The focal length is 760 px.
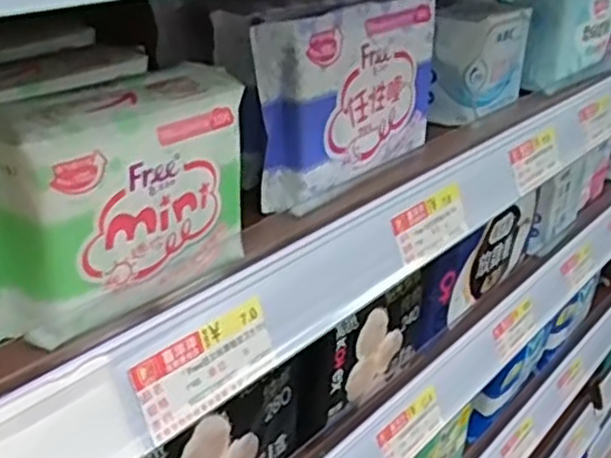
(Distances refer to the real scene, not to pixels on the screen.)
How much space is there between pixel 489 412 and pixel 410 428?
230 mm

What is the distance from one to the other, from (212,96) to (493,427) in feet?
1.766

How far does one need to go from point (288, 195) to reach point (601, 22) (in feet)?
1.089

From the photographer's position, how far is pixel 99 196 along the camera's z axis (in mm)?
236

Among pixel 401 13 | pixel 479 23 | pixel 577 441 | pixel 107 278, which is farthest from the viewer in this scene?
pixel 577 441

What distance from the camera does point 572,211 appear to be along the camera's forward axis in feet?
2.184

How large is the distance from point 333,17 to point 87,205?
5.94 inches

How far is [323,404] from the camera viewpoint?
1.355 feet

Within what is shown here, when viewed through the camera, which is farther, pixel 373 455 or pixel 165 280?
pixel 373 455

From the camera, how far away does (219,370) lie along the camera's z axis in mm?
286

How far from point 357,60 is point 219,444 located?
184 mm

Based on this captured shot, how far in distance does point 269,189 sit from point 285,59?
59 millimetres

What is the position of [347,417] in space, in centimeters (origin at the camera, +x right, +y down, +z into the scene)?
(2.4, 10.9, 43.7)

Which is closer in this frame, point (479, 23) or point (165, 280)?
point (165, 280)

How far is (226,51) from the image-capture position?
1.093ft

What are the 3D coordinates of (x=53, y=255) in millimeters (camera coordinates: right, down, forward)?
(-77, 8, 234)

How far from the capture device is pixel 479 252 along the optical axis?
0.520 meters

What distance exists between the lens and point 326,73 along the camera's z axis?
0.332 meters

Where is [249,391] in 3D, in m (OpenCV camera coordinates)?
(-0.026, 0.075, 0.351)

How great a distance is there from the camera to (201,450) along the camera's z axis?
0.330m

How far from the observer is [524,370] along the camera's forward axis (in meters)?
0.706

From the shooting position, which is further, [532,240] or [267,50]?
[532,240]

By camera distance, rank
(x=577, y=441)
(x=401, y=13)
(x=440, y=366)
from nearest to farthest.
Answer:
(x=401, y=13) < (x=440, y=366) < (x=577, y=441)
